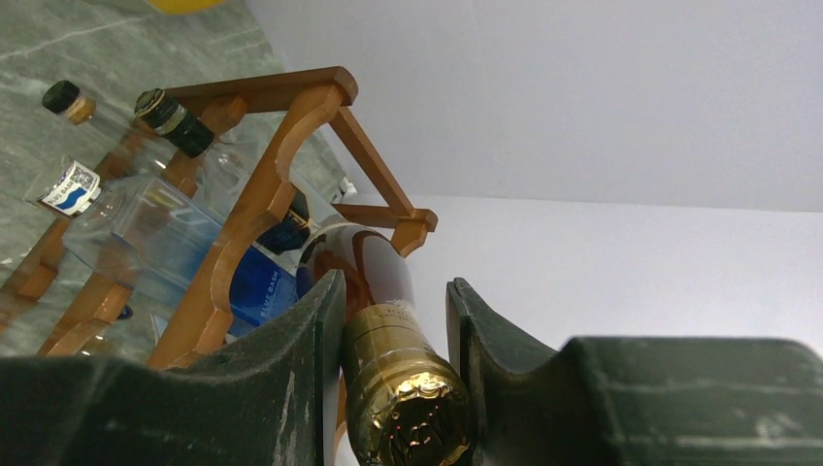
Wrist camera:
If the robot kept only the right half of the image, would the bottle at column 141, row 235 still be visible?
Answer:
No
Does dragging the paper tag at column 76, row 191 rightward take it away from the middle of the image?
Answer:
No
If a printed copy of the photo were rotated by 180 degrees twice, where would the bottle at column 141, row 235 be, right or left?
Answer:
Left
